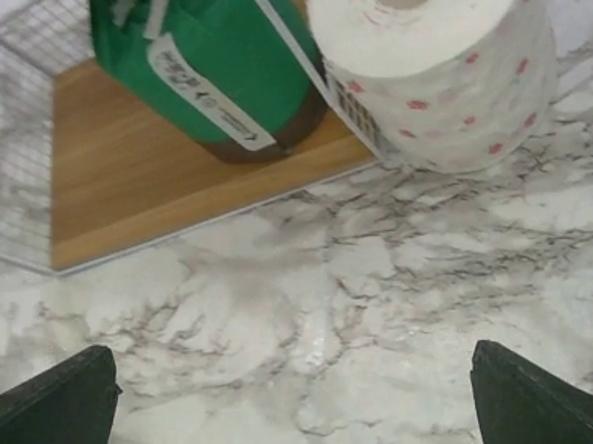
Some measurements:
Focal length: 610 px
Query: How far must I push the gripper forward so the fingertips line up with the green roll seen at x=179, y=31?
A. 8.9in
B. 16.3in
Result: A
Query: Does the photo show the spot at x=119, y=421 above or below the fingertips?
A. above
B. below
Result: B
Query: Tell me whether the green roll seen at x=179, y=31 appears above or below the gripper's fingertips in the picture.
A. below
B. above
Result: B
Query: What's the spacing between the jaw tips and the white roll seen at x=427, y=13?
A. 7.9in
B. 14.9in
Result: A
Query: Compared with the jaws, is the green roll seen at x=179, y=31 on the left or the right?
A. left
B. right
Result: A
